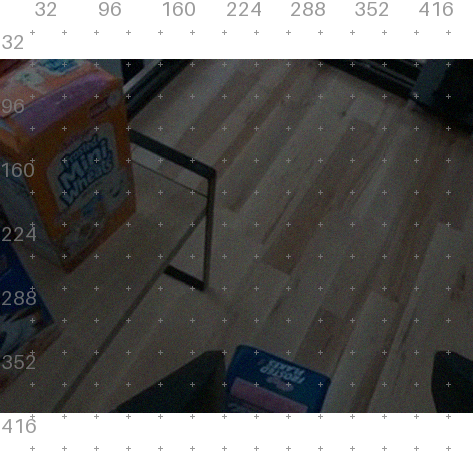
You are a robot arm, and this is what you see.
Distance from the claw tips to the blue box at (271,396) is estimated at 22.4 centimetres.
